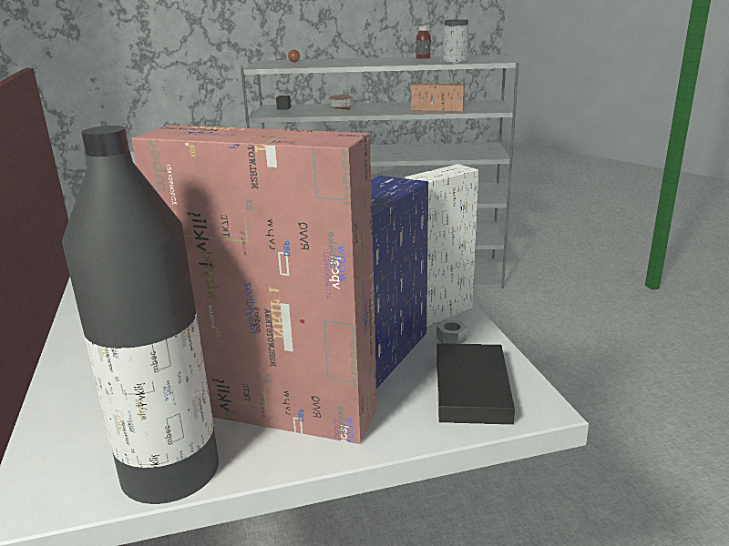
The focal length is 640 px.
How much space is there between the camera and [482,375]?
0.680 meters

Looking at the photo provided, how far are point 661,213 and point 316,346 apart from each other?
2006mm

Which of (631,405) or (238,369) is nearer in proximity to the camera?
(238,369)

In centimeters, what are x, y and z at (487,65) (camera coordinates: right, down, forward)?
(39.6, -67.0, 208.4)

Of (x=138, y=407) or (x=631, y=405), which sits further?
(x=631, y=405)

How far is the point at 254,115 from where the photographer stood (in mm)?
2234

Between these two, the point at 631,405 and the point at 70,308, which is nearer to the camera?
the point at 70,308

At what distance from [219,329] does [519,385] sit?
324 millimetres

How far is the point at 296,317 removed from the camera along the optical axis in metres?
0.576

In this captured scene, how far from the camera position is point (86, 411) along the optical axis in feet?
2.216

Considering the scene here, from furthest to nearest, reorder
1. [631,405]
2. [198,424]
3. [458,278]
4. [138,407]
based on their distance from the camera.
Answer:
1. [631,405]
2. [458,278]
3. [198,424]
4. [138,407]

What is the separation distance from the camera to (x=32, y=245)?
4.552 ft

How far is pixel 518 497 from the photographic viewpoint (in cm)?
144.1

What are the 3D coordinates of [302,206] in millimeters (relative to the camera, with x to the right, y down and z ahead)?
(-50, -55, 529)

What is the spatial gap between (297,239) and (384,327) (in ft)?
0.599

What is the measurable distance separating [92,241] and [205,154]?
0.413 ft

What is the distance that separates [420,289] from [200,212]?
29.6 cm

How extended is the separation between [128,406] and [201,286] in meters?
0.131

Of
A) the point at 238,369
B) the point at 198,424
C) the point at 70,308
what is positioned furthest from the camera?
the point at 70,308

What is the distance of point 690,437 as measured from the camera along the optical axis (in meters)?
1.610

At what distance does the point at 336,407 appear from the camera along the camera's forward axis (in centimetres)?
60.4

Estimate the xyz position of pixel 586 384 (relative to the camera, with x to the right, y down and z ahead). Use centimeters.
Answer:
(63.0, 31.7, 183.0)

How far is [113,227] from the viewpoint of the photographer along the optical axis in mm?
458
